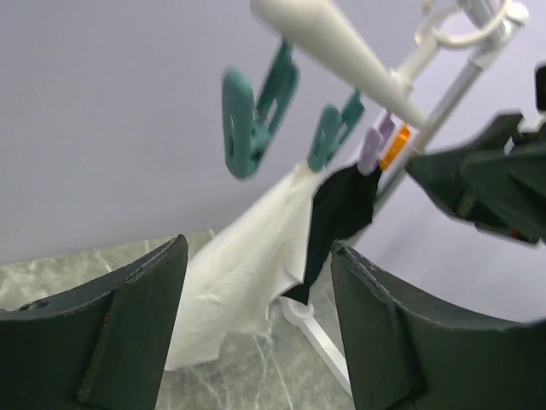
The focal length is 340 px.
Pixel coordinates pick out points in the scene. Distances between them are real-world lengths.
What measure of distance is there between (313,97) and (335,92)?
6.2cm

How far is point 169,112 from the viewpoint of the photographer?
1.564ft

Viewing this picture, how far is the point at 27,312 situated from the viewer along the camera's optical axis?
0.07 metres

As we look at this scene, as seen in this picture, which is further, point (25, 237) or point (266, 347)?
point (266, 347)

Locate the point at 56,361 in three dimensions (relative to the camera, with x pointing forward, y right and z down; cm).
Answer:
(6.1, -4.0, 2.8)

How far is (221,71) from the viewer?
482mm

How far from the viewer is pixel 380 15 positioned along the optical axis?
0.60 meters

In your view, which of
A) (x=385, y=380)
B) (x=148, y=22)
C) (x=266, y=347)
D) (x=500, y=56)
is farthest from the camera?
(x=500, y=56)

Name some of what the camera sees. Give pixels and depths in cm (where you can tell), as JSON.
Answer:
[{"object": "black garment", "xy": [340, 214], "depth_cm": 40.4}, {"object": "underwear", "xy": [243, 273]}, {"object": "purple peg", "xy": [373, 148], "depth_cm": 34.5}]

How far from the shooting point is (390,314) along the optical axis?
7.5 centimetres

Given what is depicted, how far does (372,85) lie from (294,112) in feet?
1.55

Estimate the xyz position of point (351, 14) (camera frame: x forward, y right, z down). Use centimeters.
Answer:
(55.6, 13.3, -32.4)

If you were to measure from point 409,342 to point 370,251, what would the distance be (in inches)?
34.99

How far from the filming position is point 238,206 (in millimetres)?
754

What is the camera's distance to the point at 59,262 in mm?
516

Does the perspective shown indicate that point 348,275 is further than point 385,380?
Yes

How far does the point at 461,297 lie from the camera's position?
768mm

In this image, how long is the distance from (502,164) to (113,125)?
43.1cm
